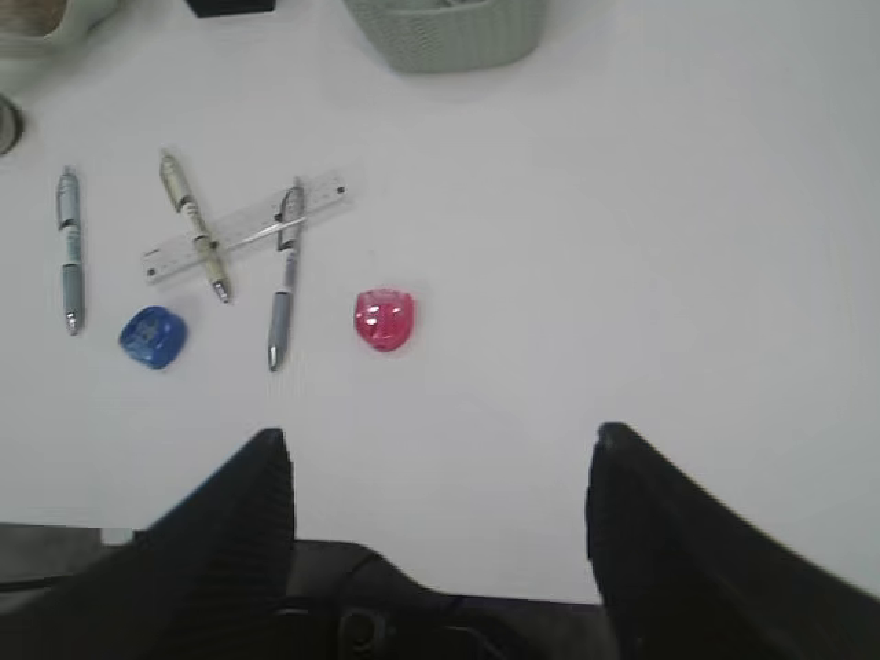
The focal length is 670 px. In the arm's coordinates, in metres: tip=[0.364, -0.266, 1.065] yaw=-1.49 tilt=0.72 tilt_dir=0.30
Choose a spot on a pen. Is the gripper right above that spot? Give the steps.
Pen: at (184, 205)
Where the gripper would land: (518, 477)
Error right in the picture ≈ -0.241 m
Error up in the picture ≈ 0.201 m
Picture right, in the arm's axes = (cos(yaw), sin(yaw)) = (cos(-1.49), sin(-1.49)) = (0.081, -0.997)
Picture up, in the arm's axes = (-sin(yaw), cos(yaw)) = (0.997, 0.081)
Move = error right × picture right + error up × picture up = -0.241 × (0.081, -0.997) + 0.201 × (0.997, 0.081) = (0.181, 0.257) m
Goal = tip + move = (0.364, -0.266) + (0.181, 0.257) = (0.545, -0.009) m
Distance to move = √(0.181² + 0.257²) = 0.314 m
Lined up (within 0.02 m)? 0.314 ≥ 0.02, so no
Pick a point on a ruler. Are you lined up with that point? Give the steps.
Ruler: at (242, 227)
Where the gripper would land: (518, 477)
Error right in the picture ≈ -0.193 m
Error up in the picture ≈ 0.179 m
Picture right, in the arm's axes = (cos(yaw), sin(yaw)) = (cos(-1.49), sin(-1.49)) = (0.081, -0.997)
Picture up, in the arm's axes = (-sin(yaw), cos(yaw)) = (0.997, 0.081)
Move = error right × picture right + error up × picture up = -0.193 × (0.081, -0.997) + 0.179 × (0.997, 0.081) = (0.163, 0.207) m
Goal = tip + move = (0.364, -0.266) + (0.163, 0.207) = (0.527, -0.059) m
Distance to move = √(0.163² + 0.207²) = 0.263 m
Lined up (within 0.02 m)? 0.263 ≥ 0.02, so no
